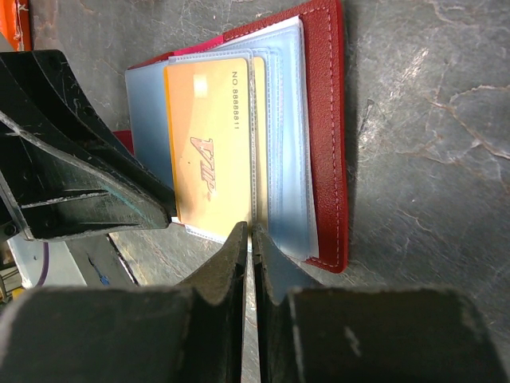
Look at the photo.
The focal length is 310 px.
The red cover seen at [321, 16], when compared with the yellow credit card seen at [208, 103] in the photo, sits on the right.
the on-screen vertical direction for getting the yellow credit card seen at [208, 103] to the red cover seen at [321, 16] is up
